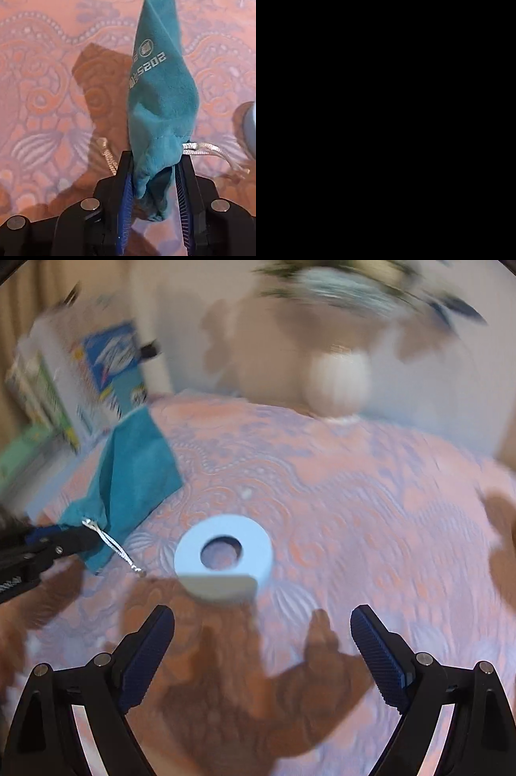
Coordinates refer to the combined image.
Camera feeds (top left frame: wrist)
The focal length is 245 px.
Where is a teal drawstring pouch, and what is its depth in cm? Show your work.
Location: (162, 77)
Edge pixels: (128, 94), (199, 101)
Apparent size = √((199 - 128)² + (101 - 94)²) = 71 px
Real size ≈ 3.6 cm
Depth = focal length × real size / apparent size = 245 × 3.6 / 71 = 12.4 cm
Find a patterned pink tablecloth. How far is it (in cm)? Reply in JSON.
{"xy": [17, 77], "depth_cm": 16.5}
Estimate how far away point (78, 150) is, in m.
0.144
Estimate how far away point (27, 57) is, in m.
0.179
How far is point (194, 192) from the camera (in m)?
0.086
